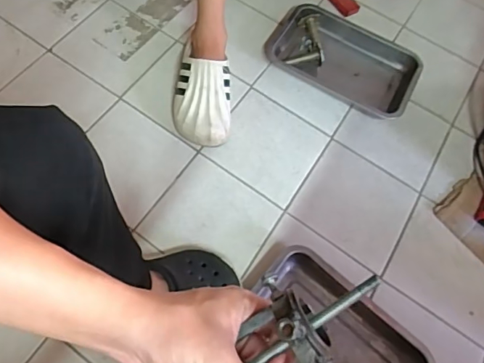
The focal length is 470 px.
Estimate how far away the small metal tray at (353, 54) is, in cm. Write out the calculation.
Endpoints: (276, 26), (411, 94)
Physical size ≈ 33.1 cm
Size in the image = √((411 − 276)² + (94 − 26)²) = 151 px
Distance from the camera = focal length × physical size / size in the image = 470 × 33.1 / 151 = 103.0 cm
